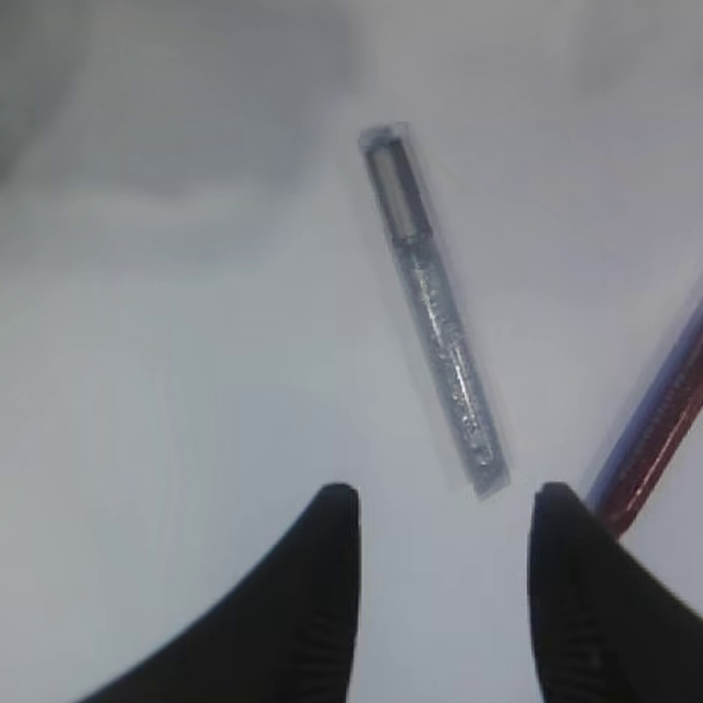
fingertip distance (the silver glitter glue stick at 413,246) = 0.14 metres
